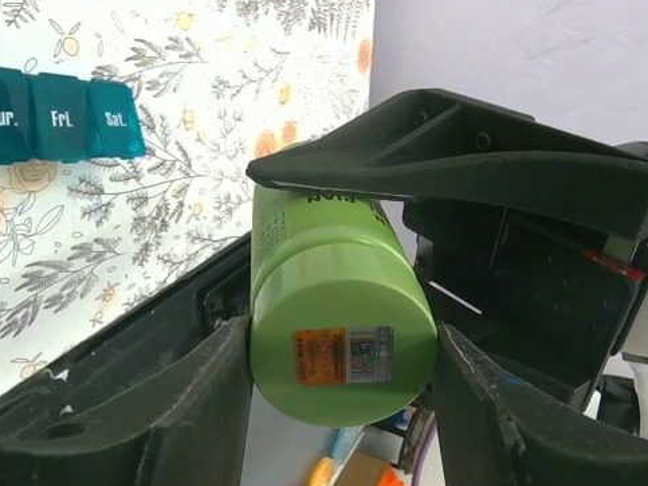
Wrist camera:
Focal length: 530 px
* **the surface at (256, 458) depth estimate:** 24 in.
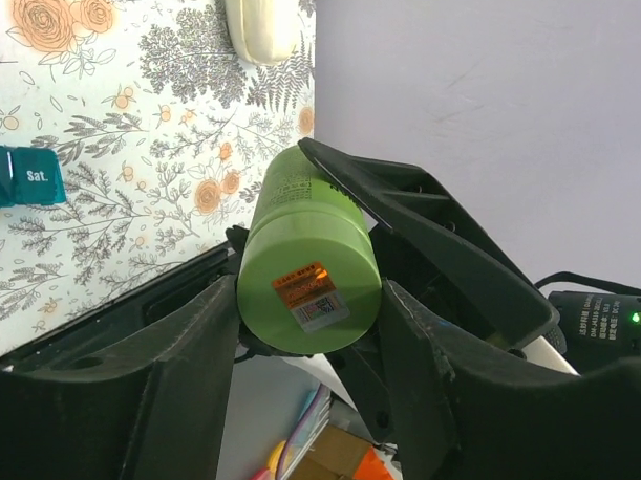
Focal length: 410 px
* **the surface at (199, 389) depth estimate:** 4 in.
